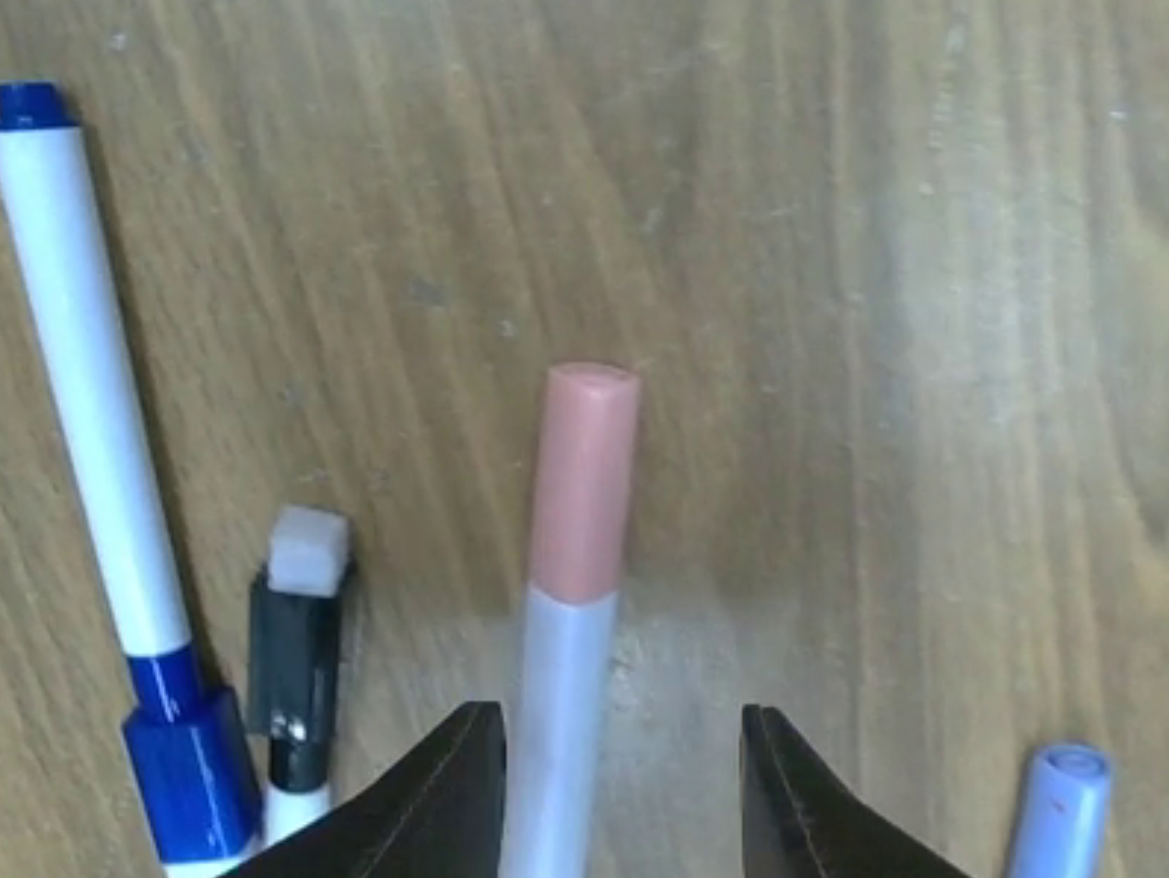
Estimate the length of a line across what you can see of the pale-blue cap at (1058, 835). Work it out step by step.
Physical size ≈ 1.3 cm
Opposite edges: (1014, 827), (1098, 843)
Size in pixels = sqrt((1098 - 1014)^2 + (843 - 827)^2) = 86 px
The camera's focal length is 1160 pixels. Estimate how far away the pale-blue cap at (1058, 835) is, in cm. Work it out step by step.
Distance = focal length * physical size / size in pixels = 1160 * 1.3 / 86 = 17.5 cm
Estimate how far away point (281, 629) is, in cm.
15.3
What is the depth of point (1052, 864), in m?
0.186
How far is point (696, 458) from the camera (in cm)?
16.0
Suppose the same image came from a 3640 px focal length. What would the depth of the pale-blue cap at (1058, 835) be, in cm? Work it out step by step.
Distance = focal length * physical size / size in pixels = 3640 * 1.3 / 86 = 55.0 cm
